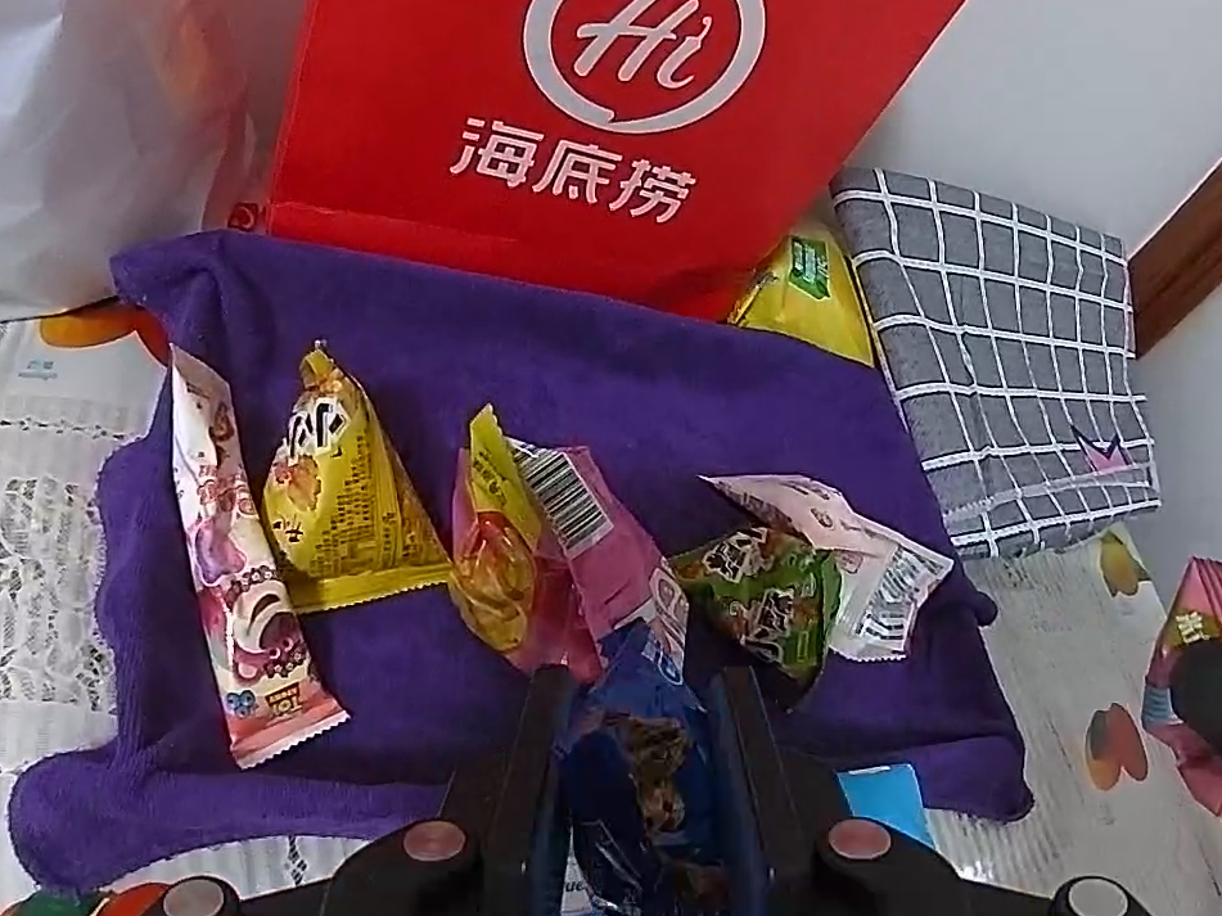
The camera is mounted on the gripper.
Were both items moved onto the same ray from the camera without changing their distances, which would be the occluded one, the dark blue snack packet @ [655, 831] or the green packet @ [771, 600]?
the green packet
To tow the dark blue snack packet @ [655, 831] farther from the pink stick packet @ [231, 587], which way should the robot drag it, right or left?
right
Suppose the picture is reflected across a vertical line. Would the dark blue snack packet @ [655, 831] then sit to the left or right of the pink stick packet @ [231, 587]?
left
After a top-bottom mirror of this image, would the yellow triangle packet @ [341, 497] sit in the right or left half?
left
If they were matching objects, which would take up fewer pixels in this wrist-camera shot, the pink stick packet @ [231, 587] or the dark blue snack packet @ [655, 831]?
the pink stick packet
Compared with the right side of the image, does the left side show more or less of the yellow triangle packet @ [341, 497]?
more
